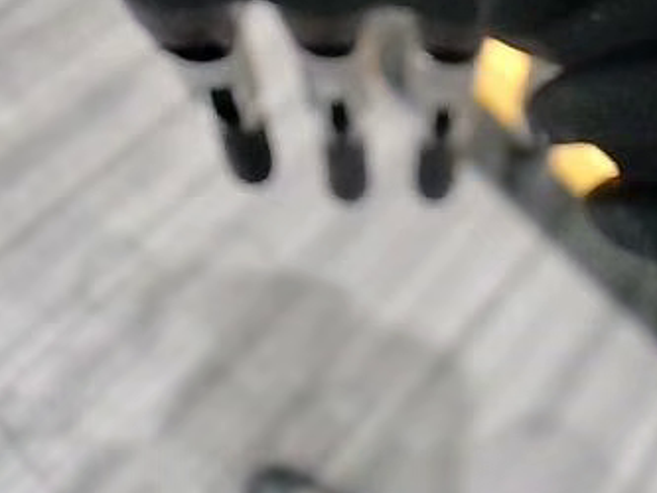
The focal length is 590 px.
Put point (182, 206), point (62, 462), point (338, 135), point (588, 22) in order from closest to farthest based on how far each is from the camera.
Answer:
point (588, 22), point (338, 135), point (62, 462), point (182, 206)

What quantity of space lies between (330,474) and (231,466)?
93mm

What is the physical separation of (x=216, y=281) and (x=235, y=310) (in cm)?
3.5

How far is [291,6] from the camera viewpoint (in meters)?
0.10

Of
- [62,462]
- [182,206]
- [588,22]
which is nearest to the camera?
[588,22]

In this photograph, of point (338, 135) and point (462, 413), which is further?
point (462, 413)

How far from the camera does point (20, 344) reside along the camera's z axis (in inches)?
21.39

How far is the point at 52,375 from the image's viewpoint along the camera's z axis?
1.770 feet

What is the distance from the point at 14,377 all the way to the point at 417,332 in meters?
0.38

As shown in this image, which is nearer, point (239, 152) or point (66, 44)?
point (239, 152)

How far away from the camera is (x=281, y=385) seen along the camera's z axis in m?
0.57

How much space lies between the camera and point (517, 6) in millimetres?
62

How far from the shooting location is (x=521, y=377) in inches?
23.99

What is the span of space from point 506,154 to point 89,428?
1.695 feet

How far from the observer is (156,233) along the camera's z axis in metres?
0.60

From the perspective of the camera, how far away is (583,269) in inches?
25.94

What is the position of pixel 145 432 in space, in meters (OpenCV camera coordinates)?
(-0.165, 0.169, 0.535)

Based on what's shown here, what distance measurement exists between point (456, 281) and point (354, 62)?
0.52 meters

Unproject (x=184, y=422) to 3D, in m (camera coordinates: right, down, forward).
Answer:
(-0.131, 0.163, 0.543)

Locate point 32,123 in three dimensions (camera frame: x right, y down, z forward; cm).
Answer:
(-28.3, -11.5, 61.1)

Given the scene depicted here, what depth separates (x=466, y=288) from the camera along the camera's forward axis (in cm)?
63.0

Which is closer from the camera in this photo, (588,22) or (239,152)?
(588,22)

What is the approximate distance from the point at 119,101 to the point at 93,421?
31.6cm
